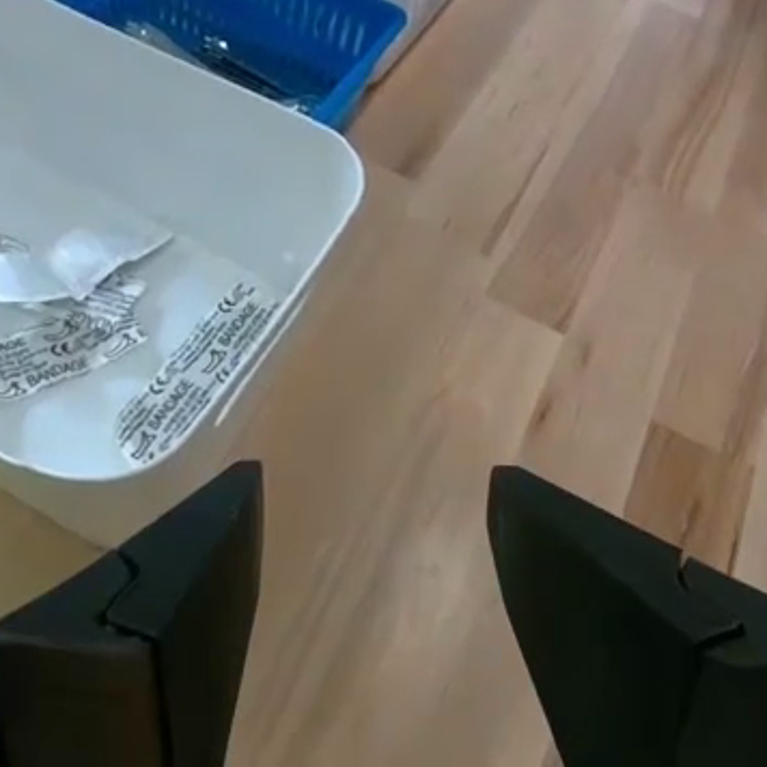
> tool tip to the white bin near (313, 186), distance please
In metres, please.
0.150 metres
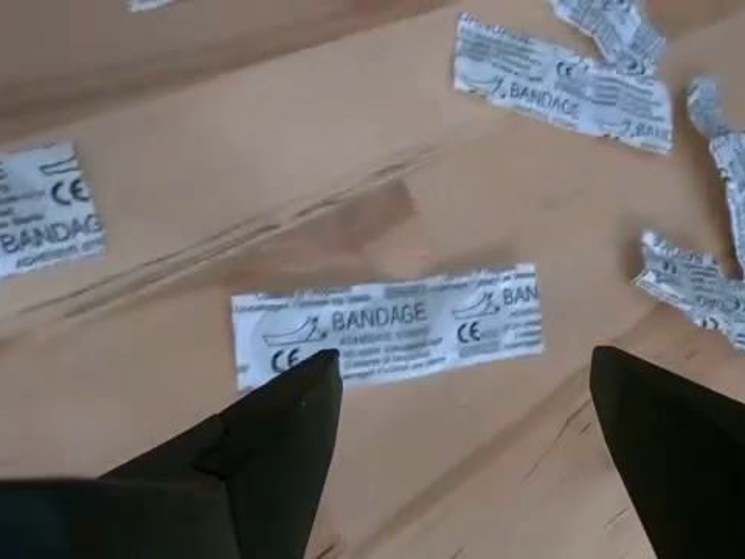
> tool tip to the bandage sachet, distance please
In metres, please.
0.039 metres
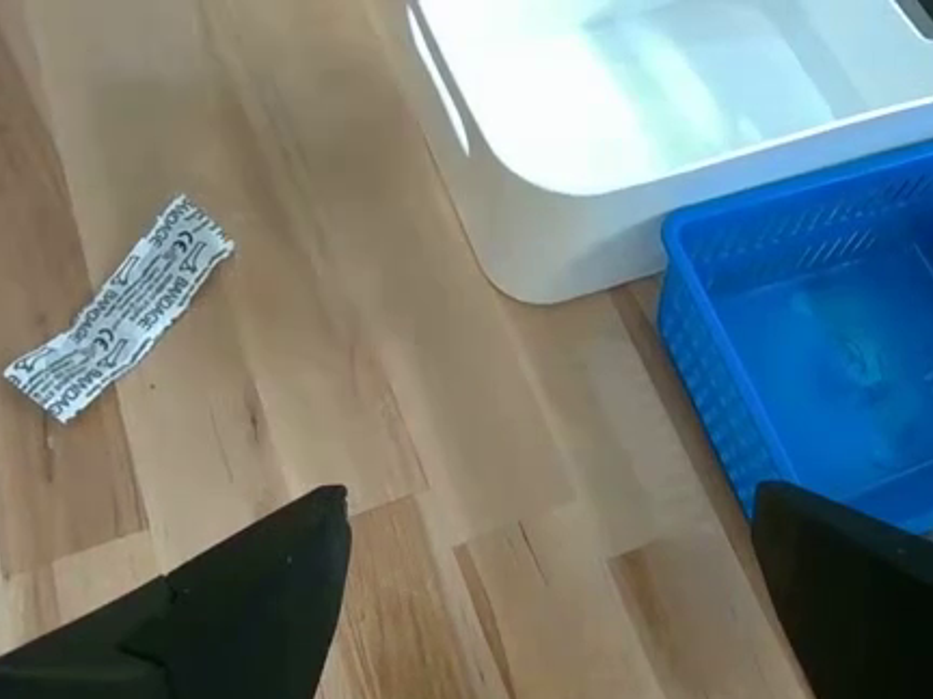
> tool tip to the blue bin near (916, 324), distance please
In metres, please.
0.232 metres
